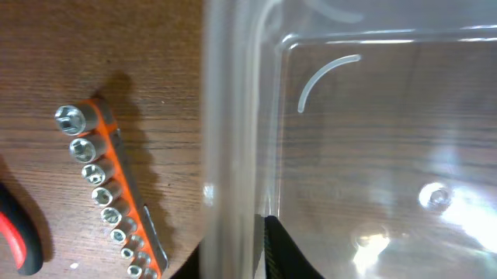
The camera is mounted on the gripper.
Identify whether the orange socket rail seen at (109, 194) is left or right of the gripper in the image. left
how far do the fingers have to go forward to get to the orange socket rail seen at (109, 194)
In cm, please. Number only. 3.9
